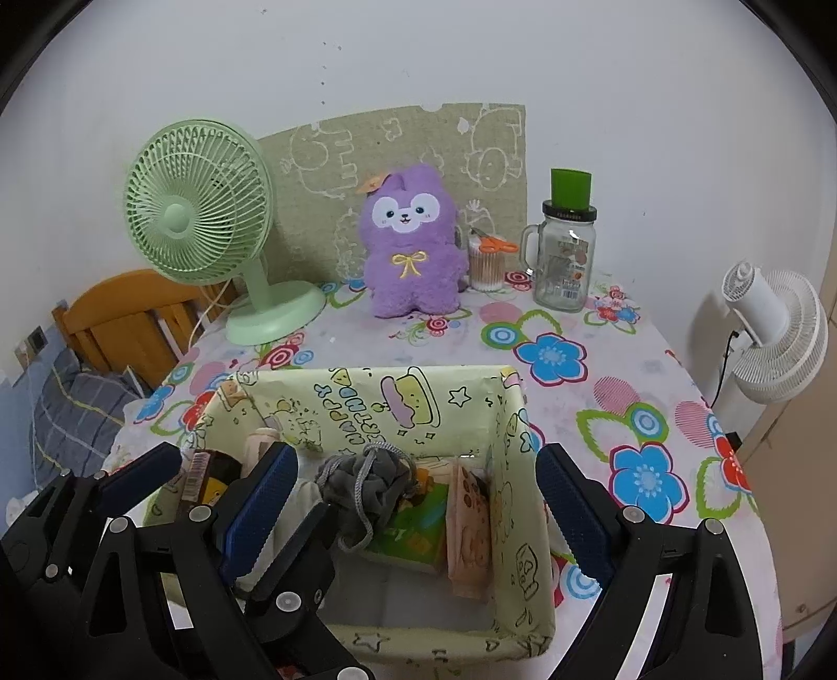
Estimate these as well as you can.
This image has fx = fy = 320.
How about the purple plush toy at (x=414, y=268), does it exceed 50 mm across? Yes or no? yes
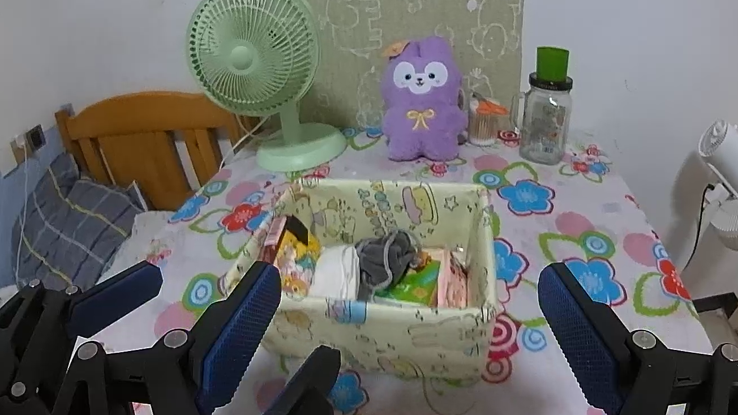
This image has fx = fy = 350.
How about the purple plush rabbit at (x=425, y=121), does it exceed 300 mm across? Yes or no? no
